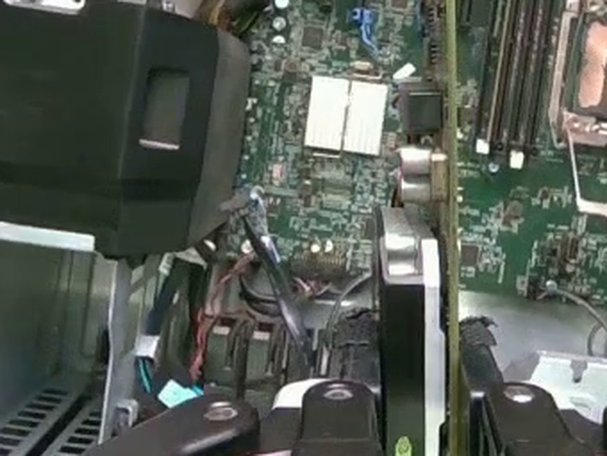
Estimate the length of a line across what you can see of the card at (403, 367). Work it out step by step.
Physical size ≈ 1.2 cm
Edges: (378, 369), (444, 366)
Size in the image = √((444 - 378)² + (369 - 366)²) = 66 px
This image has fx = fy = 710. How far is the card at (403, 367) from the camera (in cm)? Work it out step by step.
Distance from the camera = focal length × physical size / size in the image = 710 × 1.2 / 66 = 12.9 cm
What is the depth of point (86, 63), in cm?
26.6
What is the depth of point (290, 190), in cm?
41.6
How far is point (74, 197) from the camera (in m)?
0.27
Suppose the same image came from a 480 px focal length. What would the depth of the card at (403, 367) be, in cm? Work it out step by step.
Distance from the camera = focal length × physical size / size in the image = 480 × 1.2 / 66 = 8.7 cm
